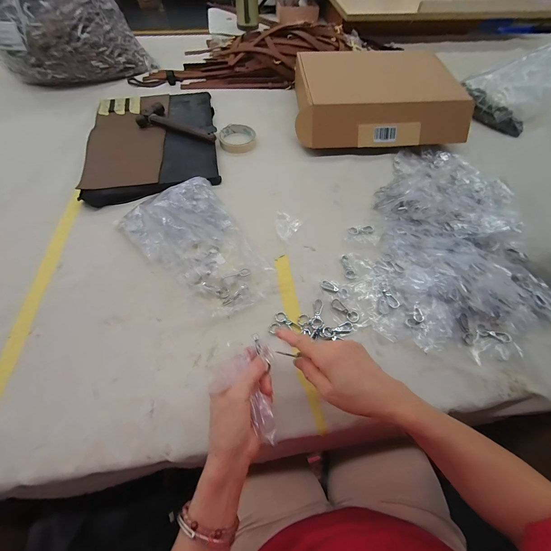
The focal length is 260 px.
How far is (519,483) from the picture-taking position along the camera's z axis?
0.833ft

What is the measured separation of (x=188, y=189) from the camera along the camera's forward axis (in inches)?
18.47

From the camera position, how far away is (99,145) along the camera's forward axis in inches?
22.46

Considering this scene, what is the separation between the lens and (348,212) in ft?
1.694

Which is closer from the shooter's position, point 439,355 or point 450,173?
point 439,355

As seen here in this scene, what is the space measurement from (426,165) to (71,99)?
922 millimetres

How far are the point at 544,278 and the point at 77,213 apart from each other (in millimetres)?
863

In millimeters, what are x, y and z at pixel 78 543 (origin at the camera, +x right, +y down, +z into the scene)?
(-307, 419, 411)

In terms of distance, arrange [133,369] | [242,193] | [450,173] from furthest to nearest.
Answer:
[450,173]
[242,193]
[133,369]

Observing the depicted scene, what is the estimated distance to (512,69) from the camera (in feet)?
2.519

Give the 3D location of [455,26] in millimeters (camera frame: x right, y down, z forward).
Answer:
(736, -1020, 1082)

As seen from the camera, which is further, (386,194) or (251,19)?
(251,19)

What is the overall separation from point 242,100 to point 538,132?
823mm

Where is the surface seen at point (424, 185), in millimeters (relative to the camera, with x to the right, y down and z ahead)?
(301, -181, 531)

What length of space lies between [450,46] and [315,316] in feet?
4.393

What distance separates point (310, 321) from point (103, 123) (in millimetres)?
666

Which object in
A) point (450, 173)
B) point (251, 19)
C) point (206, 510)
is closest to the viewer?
point (206, 510)

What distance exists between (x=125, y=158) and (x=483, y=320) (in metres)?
0.724

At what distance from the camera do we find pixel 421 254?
43.2cm

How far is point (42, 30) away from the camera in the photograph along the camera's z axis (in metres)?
0.623

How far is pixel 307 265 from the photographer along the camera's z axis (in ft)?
1.473

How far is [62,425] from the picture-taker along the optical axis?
12.48 inches
